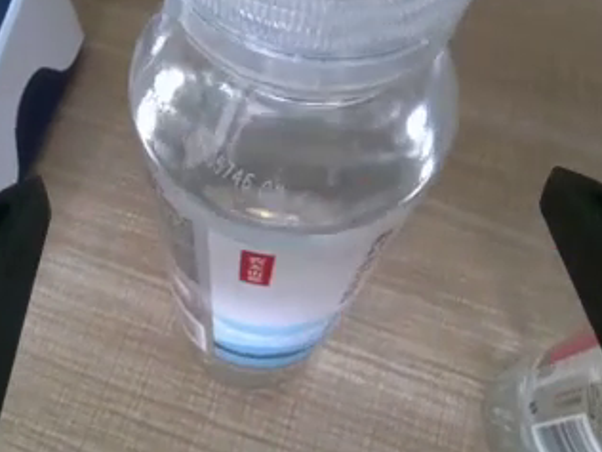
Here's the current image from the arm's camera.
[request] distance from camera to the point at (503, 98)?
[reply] Roughly 12 in
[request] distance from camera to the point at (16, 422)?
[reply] Roughly 9 in
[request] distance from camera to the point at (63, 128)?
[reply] Roughly 10 in
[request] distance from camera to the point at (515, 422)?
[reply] Roughly 9 in
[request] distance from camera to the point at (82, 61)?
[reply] Roughly 11 in
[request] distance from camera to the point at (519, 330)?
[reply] Roughly 10 in
